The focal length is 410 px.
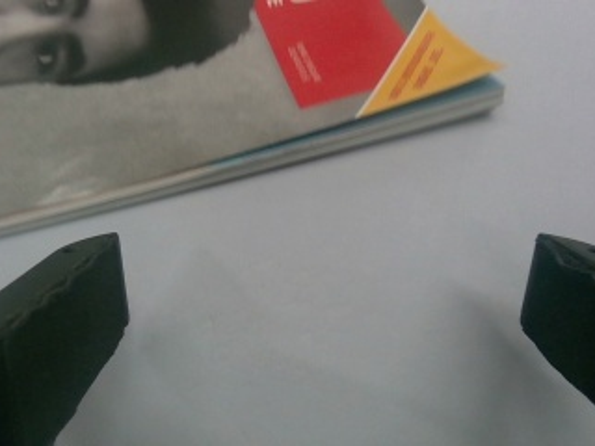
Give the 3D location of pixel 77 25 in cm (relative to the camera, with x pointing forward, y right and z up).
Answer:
(15.7, -8.7, 7.9)

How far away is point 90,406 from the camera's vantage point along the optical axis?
0.311 feet

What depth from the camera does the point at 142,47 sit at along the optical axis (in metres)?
0.151

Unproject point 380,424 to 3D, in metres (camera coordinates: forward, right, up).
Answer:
(0.096, 0.019, -0.048)

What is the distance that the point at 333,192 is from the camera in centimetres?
12.6

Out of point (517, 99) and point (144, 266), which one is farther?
point (517, 99)

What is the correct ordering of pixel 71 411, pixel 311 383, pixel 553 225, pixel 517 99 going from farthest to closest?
pixel 517 99
pixel 553 225
pixel 311 383
pixel 71 411

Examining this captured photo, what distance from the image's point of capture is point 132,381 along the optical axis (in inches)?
3.84

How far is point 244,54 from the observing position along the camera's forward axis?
15.1 cm

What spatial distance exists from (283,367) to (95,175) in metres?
0.081

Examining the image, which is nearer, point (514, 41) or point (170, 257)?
point (170, 257)

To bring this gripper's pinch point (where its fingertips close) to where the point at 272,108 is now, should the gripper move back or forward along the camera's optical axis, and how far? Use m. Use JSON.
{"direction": "forward", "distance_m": 0.024}

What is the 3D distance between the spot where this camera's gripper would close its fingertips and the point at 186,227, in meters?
0.040

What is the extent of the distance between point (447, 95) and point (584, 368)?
3.76 inches

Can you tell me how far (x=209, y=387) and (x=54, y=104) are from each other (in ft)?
0.360

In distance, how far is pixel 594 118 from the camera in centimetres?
14.3

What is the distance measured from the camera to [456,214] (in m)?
0.123

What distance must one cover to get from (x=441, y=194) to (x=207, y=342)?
0.082 meters

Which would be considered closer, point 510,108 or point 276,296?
point 276,296

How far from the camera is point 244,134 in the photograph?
132mm

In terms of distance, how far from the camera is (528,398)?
3.94 inches

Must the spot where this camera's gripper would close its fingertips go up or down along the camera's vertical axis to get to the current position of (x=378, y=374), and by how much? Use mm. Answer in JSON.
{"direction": "down", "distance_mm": 31}

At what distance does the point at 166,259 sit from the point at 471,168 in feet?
0.325

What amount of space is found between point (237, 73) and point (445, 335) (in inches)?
4.37

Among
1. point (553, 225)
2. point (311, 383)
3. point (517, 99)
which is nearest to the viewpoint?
point (311, 383)

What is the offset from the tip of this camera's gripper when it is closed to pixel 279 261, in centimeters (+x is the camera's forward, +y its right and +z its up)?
(0.2, -1.1, -0.4)

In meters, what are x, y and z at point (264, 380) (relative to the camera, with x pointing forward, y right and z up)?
(0.099, -0.008, -0.039)
